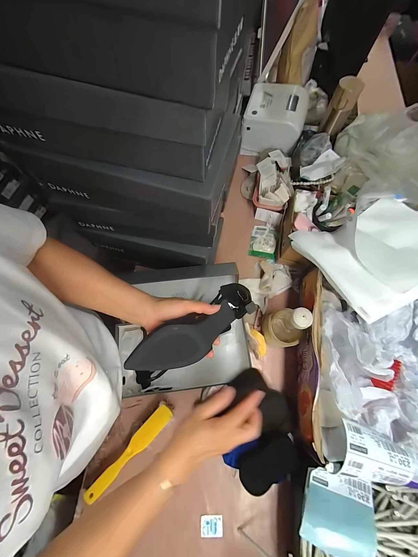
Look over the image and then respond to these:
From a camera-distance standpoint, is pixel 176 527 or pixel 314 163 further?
pixel 314 163

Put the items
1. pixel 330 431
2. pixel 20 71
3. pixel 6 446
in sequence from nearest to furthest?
pixel 6 446 < pixel 20 71 < pixel 330 431

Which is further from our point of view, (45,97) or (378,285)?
(378,285)

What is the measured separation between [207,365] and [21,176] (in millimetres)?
1262

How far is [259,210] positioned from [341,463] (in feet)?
2.037

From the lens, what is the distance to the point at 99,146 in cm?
26.9

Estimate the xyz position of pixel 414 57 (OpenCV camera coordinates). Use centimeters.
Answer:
(122.0, -131.3, 132.2)

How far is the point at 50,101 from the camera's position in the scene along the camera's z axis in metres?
0.229

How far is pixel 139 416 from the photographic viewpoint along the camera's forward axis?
20.61 inches

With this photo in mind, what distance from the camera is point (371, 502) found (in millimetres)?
383

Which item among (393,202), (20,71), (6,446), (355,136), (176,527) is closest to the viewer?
(6,446)

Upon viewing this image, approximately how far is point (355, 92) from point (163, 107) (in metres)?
0.662

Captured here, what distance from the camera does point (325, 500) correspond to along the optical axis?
0.396 m

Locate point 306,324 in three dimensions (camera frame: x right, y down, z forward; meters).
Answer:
(0.186, 0.088, 0.424)

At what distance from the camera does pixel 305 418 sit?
46.0 cm

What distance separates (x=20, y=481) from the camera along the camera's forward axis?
18.7cm

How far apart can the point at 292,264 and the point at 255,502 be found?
22.50 inches

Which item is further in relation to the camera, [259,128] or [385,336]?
[259,128]

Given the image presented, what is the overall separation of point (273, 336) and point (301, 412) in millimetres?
164

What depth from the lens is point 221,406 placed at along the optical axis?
0.331 m

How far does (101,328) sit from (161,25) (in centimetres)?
44.3

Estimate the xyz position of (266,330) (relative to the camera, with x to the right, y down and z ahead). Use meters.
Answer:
(0.153, 0.138, 0.585)

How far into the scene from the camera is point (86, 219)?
0.441 metres
